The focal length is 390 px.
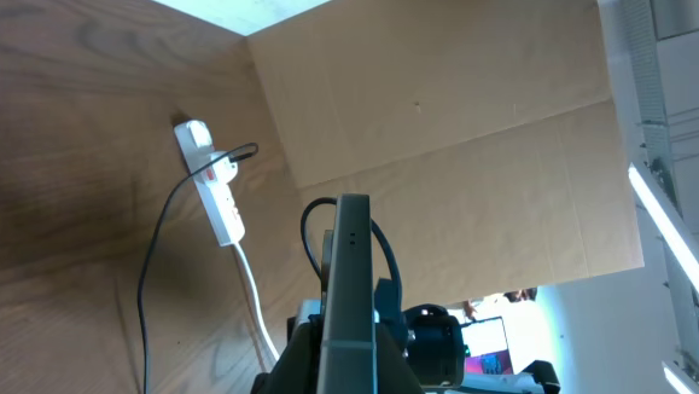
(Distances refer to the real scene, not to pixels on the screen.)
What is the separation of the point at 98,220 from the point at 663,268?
13.634 ft

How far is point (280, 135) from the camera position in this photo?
40.33 inches

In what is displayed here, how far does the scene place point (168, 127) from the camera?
59.2cm

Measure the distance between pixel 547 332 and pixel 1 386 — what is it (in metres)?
4.071

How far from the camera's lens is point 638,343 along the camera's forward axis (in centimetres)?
348.1

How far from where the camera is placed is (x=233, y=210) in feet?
2.150

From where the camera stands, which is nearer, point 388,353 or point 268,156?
point 388,353

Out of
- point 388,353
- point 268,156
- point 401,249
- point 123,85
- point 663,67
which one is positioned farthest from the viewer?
point 663,67

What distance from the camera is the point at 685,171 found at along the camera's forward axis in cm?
279.2

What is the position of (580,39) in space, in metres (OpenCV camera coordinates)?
(0.483, -0.330, 0.828)

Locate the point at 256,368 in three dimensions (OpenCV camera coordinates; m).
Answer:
(-0.155, 0.285, 0.643)

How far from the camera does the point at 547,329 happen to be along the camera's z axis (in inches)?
141.40

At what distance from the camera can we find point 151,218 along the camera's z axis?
50.7cm

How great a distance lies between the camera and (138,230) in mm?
478

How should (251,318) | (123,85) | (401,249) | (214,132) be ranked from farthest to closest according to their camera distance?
(401,249), (214,132), (251,318), (123,85)

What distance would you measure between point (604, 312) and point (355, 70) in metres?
3.637

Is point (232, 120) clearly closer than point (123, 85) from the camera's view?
No

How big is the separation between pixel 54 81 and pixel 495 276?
0.957 m

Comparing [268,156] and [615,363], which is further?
[615,363]

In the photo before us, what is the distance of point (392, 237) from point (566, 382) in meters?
3.687

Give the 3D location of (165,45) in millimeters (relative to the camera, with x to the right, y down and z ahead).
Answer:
(-302, -249, 644)

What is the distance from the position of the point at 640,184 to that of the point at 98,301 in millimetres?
3582

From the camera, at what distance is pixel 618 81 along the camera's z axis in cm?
304.3
